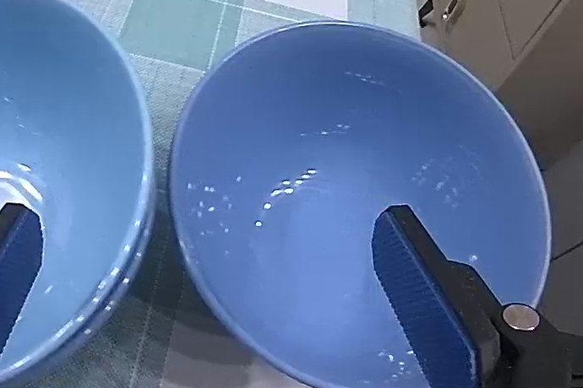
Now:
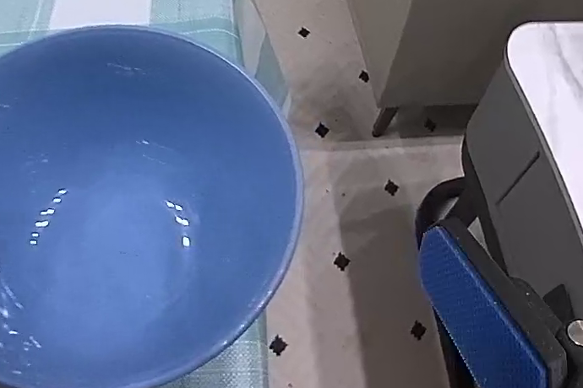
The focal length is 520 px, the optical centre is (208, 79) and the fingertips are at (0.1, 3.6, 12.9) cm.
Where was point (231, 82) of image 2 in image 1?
[492, 116]
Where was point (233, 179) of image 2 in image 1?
[472, 203]
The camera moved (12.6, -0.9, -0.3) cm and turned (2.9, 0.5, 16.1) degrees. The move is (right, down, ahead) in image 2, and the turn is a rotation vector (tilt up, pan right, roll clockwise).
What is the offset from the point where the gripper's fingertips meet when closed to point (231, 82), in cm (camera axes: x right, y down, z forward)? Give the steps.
Match in image 1: (492, 116)
Lens distortion: too large to triangulate
Depth: about 22.4 cm
Right of the camera = (x - centre x) * depth / focal length = (231 - 208) * 22.4 / 520 = 1.0 cm
Down from the camera = (y - centre y) * depth / focal length = (82 - 79) * 22.4 / 520 = 0.1 cm
From the fingertips = (right, down, depth) - fingertips = (1.0, 0.1, 22.4) - (0.1, 3.6, 12.9) = (0.9, -3.5, 9.5) cm
Between the fingers? no
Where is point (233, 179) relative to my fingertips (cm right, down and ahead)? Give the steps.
Match in image 1: (472, 203)
Lens distortion: too large to triangulate
Depth: about 22.3 cm
Right of the camera = (x - centre x) * depth / focal length = (233 - 208) * 22.3 / 520 = 1.1 cm
Down from the camera = (y - centre y) * depth / focal length = (179 - 79) * 22.3 / 520 = 4.3 cm
From the fingertips = (right, down, depth) - fingertips = (1.1, 4.3, 22.3) - (0.1, 3.6, 12.9) = (1.0, 0.7, 9.4) cm
Between the fingers? no
